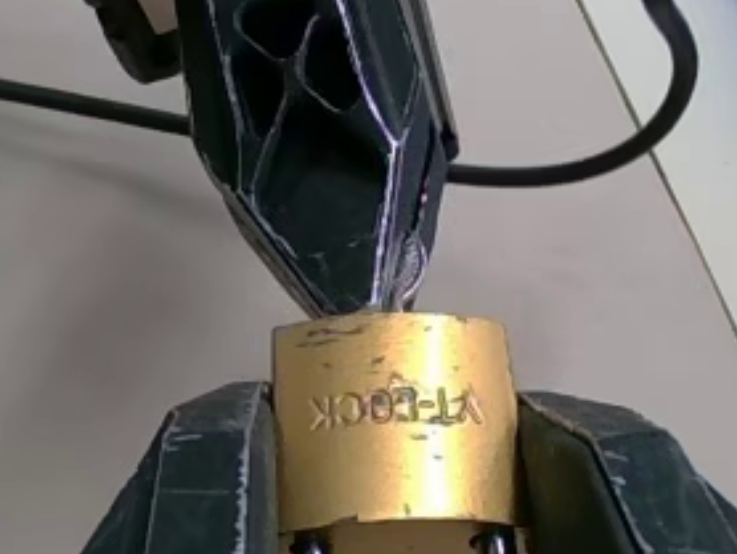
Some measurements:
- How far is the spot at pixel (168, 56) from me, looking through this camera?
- I'd estimate 16.2 cm.
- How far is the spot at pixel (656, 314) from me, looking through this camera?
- I'd estimate 33.3 cm.
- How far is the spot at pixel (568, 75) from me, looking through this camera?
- I'd estimate 41.1 cm.
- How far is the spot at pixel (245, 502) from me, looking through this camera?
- I'd estimate 7.7 cm.
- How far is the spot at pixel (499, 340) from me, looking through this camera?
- I'd estimate 11.2 cm.
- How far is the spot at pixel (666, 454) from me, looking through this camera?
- I'd estimate 8.5 cm.
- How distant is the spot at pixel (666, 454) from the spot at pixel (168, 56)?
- Around 10.6 cm, point to point.
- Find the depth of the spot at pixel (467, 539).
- That's 10.0 cm.
